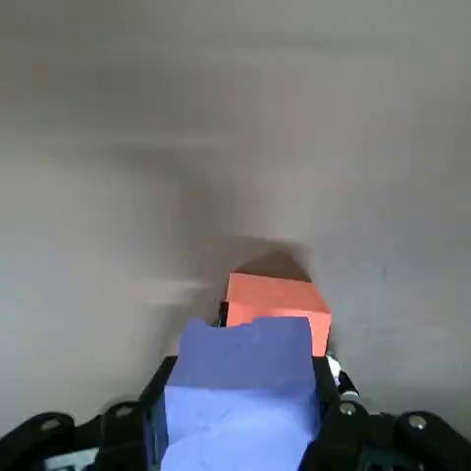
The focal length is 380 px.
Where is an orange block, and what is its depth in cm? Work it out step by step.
Location: (253, 296)
Endpoints: (229, 307), (330, 321)
Apparent size = √((330 - 229)² + (321 - 307)²) = 102 px
Real size ≈ 5.9 cm
Distance from the camera = focal length × real size / apparent size = 380 × 5.9 / 102 = 22.0 cm
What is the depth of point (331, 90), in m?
0.258
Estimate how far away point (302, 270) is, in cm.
28.0
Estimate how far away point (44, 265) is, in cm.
27.0
